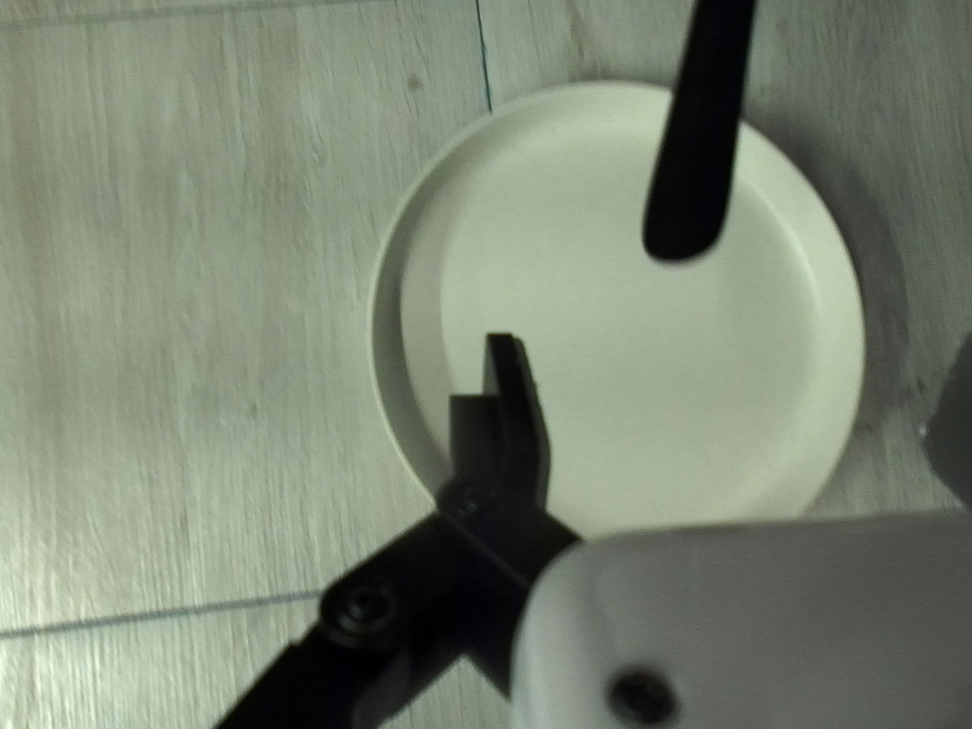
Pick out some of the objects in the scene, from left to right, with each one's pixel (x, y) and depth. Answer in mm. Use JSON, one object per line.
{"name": "black utensil handle", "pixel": [690, 191], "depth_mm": 177}
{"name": "white plate", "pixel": [723, 384], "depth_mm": 381}

